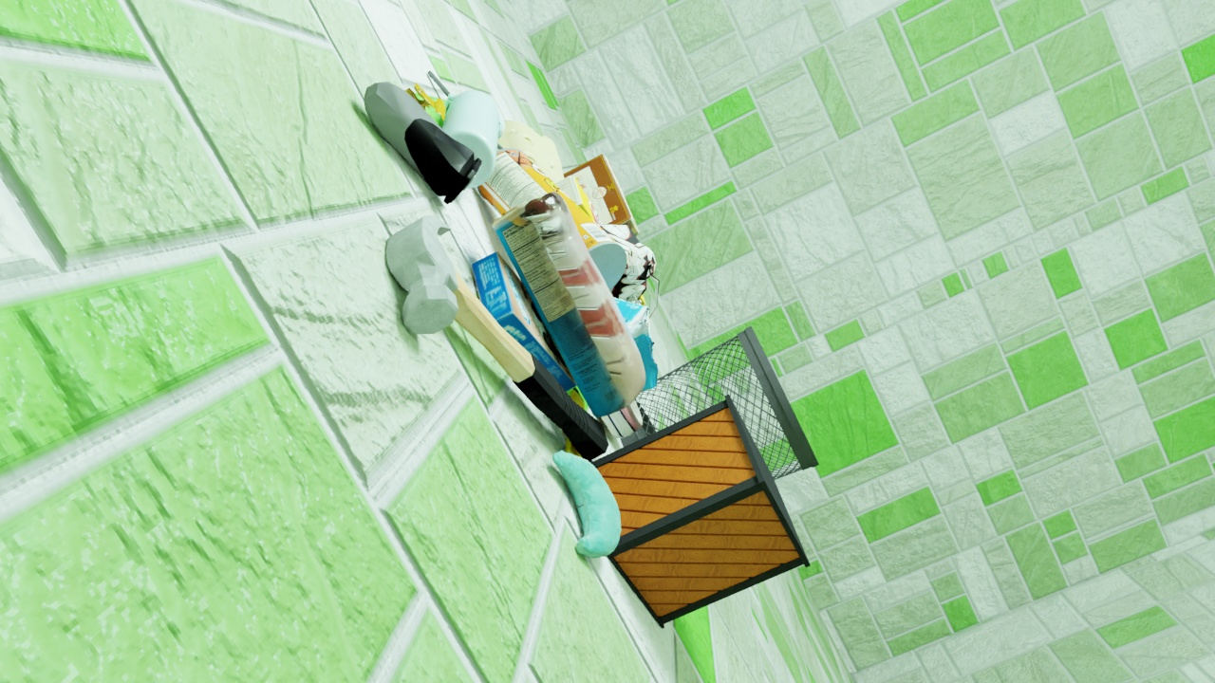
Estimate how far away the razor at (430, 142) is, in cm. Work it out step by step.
Edges: (368, 87), (468, 186)
Real size parallel to the image plane ≈ 13.3 cm
Apparent size = √((468 - 368)² + (186 - 87)²) = 141 px
Focal length ≈ 870 px
Distance = focal length · real size / apparent size = 870 · 13.3 / 141 = 82.1 cm
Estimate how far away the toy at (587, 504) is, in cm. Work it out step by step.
Edges: (574, 454), (601, 557)
Real size parallel to the image plane ≈ 10.1 cm
Apparent size = √((601 - 574)² + (557 - 454)²) = 106 px
Distance = focal length · real size / apparent size = 870 · 10.1 / 106 = 82.9 cm
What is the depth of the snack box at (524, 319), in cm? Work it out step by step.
Edges: (486, 256), (567, 391)
Real size parallel to the image plane ≈ 16.3 cm
Apparent size = √((567 - 486)² + (391 - 256)²) = 157 px
Distance = focal length · real size / apparent size = 870 · 16.3 / 157 = 90.3 cm
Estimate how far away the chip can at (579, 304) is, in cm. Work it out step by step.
Edges: (523, 205), (626, 407)
Real size parallel to the image plane ≈ 23.4 cm
Apparent size = √((626 - 523)² + (407 - 205)²) = 227 px
Distance = focal length · real size / apparent size = 870 · 23.4 / 227 = 89.7 cm
